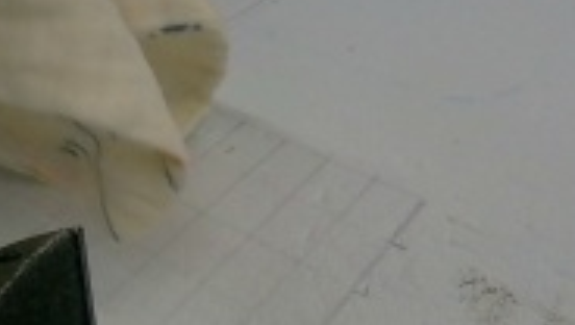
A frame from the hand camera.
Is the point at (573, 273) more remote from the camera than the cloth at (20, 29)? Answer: Yes.
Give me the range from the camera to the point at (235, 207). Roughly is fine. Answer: Approx. 23 cm.
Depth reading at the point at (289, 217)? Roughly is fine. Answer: Approx. 23 cm.
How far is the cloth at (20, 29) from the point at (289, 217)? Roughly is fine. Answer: Approx. 10 cm.
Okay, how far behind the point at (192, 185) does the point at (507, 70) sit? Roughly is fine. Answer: Approx. 6 cm.
